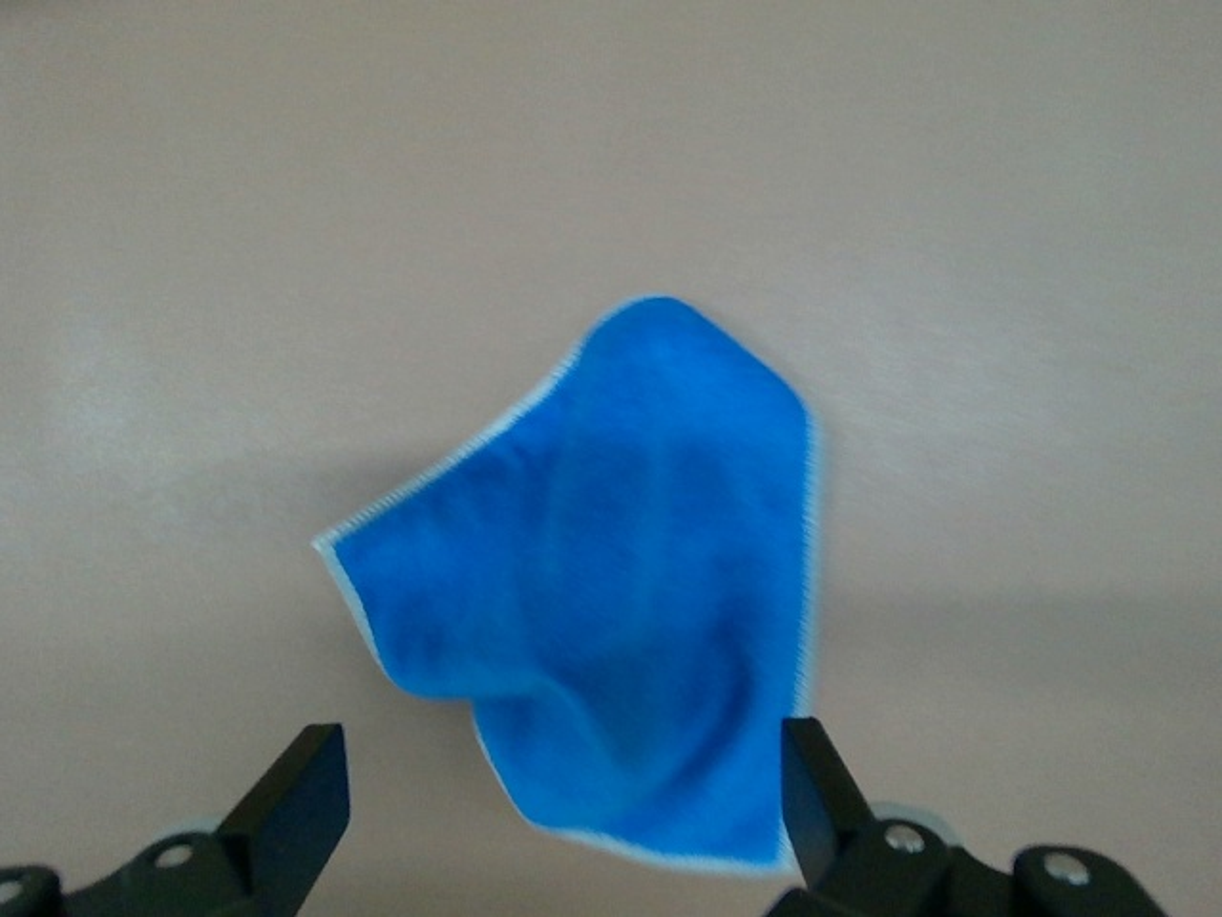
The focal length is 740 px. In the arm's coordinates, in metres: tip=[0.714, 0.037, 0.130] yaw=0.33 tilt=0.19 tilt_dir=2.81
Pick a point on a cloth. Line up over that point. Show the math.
Cloth: pixel (596, 574)
Where the gripper would land: (630, 617)
Offset right in the image ≈ -0.012 m
Offset up in the image ≈ 0.017 m
Image right, in the arm's axes = (cos(yaw), sin(yaw)) = (cos(0.33), sin(0.33)) = (0.946, 0.324)
Image up, in the arm's axes = (-sin(yaw), cos(yaw)) = (-0.324, 0.946)
Move = offset right * image right + offset up * image up = -0.012 * (0.946, 0.324) + 0.017 * (-0.324, 0.946) = (-0.017, 0.012) m
Goal = tip + move = (0.714, 0.037) + (-0.017, 0.012) = (0.697, 0.049) m
Length of the move = sqrt((-0.017)^2 + 0.012^2) = 0.021 m
Already lined up (within 0.02 m)? 0.021 >= 0.02, so no
